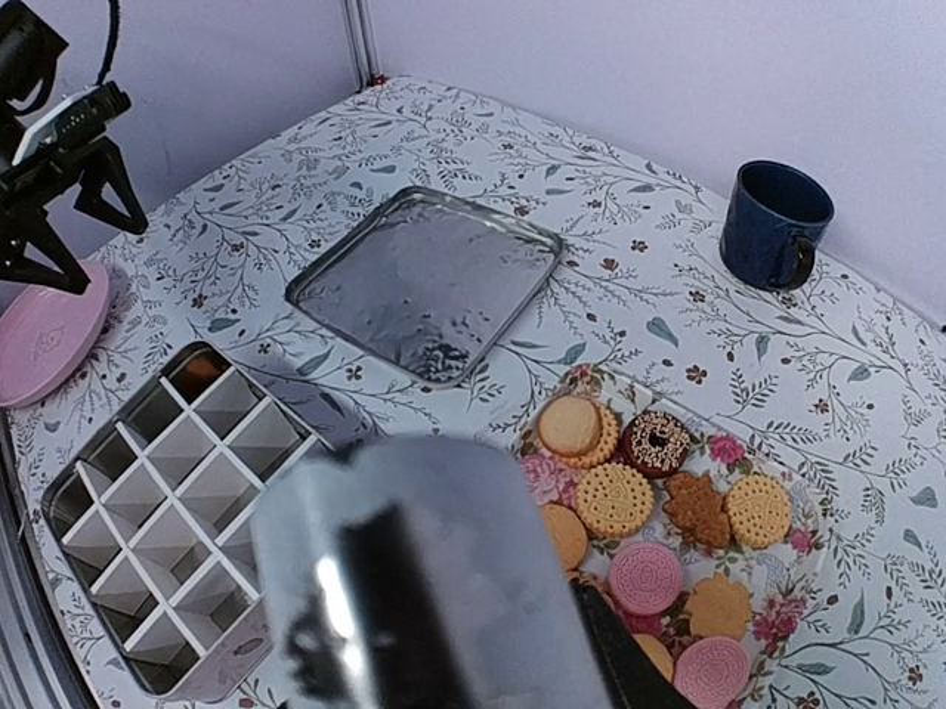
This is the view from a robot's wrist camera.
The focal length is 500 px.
Query: Should a planner that only sees the left half of the picture be able to grasp the flowery tray near (779, 572)?
Result: no
Query: Because of the mug near (776, 240), which side of the frame is the risky lane, right or left?
Result: right
